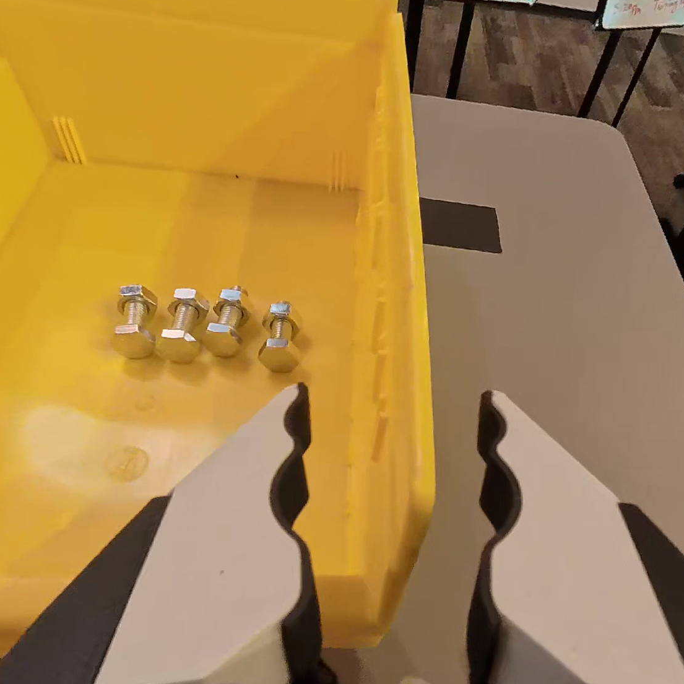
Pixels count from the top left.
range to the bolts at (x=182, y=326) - 24.7 centimetres
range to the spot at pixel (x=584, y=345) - 27.0 centimetres
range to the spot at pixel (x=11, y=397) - 23.2 centimetres
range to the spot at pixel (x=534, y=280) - 30.6 centimetres
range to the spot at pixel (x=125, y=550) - 7.9 centimetres
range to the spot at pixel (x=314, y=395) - 23.7 centimetres
